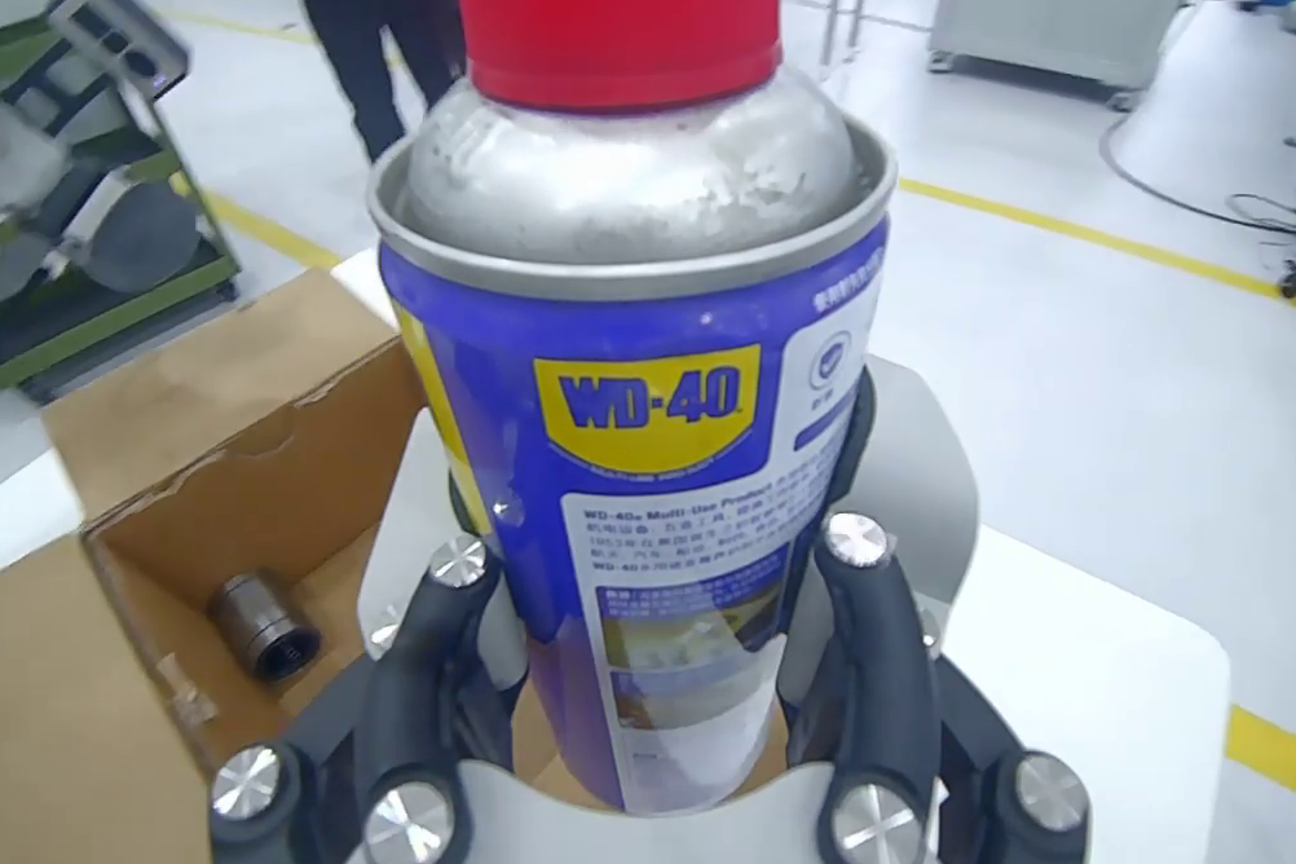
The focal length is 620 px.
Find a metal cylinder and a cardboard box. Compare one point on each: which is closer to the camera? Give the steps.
Metal cylinder: at (263, 627), depth ≈ 40.8 cm
Cardboard box: at (51, 722), depth ≈ 26.5 cm
Depths: 26.5 < 40.8
Closer: cardboard box
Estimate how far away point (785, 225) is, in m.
0.06
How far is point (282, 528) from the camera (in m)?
0.45
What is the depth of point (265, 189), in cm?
217.8
